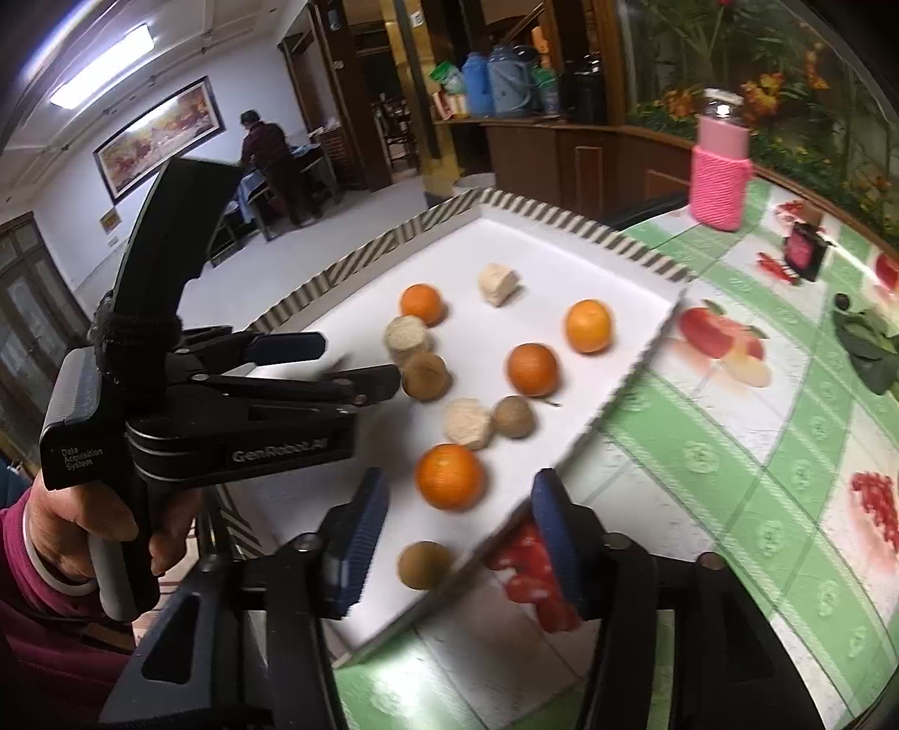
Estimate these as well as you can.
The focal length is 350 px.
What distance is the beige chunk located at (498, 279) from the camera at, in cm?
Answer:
23.0 cm
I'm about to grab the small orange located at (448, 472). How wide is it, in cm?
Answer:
3.2 cm
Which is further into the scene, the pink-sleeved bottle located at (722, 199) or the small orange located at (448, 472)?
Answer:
the pink-sleeved bottle
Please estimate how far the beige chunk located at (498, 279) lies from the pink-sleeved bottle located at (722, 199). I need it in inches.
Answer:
13.0 in
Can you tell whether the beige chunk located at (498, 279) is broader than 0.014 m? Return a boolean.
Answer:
true
